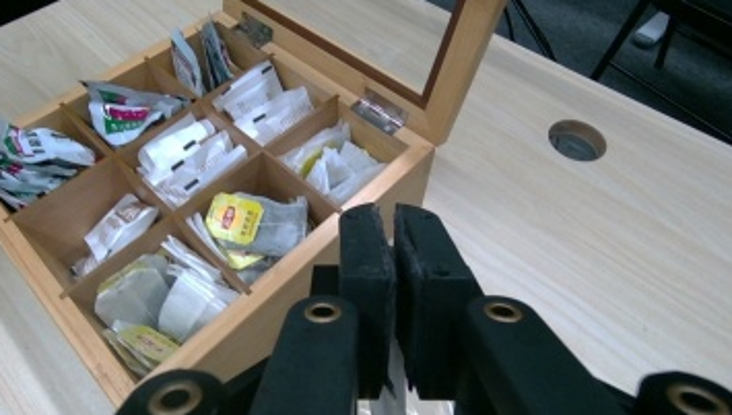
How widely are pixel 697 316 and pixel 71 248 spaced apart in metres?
0.433

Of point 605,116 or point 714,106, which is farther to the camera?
point 714,106

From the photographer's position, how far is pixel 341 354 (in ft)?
0.202

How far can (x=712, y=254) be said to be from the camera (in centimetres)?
34.3

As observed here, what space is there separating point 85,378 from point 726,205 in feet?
1.606

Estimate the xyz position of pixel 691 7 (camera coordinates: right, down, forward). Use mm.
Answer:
(667, -411, 948)

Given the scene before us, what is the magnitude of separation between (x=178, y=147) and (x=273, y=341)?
5.77 inches

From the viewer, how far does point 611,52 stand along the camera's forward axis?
1146 millimetres

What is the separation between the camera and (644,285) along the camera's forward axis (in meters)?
0.326

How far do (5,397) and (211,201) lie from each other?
17.9 centimetres

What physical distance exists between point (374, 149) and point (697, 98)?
146.9cm

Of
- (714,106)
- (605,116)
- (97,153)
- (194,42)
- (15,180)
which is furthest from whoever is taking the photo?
(714,106)

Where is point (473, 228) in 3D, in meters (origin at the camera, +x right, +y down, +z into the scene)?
(0.082, 0.016, 0.350)

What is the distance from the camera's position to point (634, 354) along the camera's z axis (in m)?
0.297

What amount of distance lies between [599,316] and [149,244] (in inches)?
11.60

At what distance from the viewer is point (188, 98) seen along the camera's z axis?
31.8 cm

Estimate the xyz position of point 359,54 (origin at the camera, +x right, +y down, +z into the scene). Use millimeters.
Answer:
(-5, -109, 321)

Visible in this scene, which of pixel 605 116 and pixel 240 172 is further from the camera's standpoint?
pixel 605 116

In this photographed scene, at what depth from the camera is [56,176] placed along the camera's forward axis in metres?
0.286

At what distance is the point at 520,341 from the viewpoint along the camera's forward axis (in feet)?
0.212

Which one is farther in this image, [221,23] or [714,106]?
[714,106]

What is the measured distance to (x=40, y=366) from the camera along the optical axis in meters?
0.279

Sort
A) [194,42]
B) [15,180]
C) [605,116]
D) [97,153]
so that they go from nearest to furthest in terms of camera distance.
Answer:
[15,180]
[97,153]
[194,42]
[605,116]
